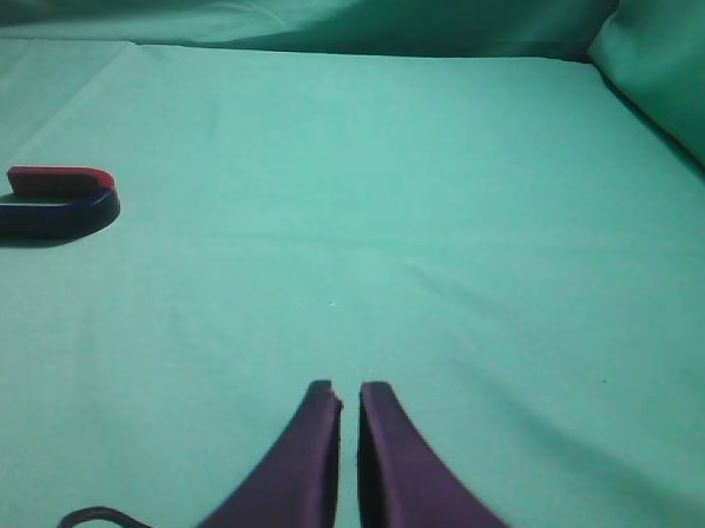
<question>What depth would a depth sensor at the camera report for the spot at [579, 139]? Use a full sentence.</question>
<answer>From the look of it, the spot at [579, 139] is 51.7 cm from the camera.</answer>
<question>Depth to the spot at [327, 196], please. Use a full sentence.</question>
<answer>From the look of it, the spot at [327, 196] is 43.4 cm from the camera.</answer>
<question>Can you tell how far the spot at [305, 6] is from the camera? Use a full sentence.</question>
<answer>The spot at [305, 6] has a depth from the camera of 66.7 cm.</answer>
